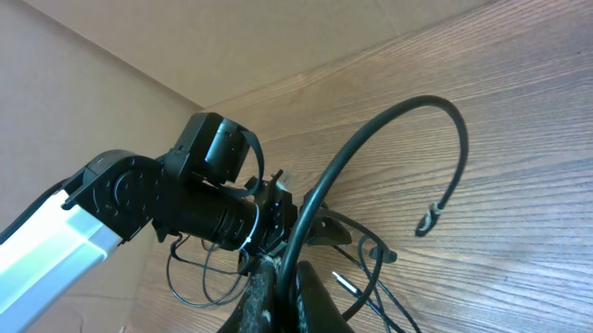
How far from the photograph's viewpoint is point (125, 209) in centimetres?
24.8

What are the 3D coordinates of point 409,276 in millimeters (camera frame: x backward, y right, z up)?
(-388, 150, -144)

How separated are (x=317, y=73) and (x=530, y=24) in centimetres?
37.9

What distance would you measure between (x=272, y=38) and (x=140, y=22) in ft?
0.996

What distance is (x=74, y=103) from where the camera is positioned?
0.791m

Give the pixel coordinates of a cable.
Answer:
(363, 133)

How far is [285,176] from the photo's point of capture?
41.6 cm

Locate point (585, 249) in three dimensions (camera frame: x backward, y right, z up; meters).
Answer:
(-0.290, 0.283, -0.082)

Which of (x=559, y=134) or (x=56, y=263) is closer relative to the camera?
(x=56, y=263)

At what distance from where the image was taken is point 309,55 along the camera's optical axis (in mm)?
650

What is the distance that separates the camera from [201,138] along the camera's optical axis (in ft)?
0.989

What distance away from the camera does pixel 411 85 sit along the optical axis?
0.491m

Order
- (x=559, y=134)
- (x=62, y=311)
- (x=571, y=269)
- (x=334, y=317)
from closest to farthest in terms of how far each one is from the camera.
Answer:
(x=334, y=317), (x=571, y=269), (x=559, y=134), (x=62, y=311)

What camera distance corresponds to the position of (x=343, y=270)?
17.79 inches

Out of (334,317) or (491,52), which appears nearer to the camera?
(334,317)

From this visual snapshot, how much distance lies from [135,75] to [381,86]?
75.4 cm

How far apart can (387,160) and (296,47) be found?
0.325 metres

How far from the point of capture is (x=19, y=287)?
0.703 feet
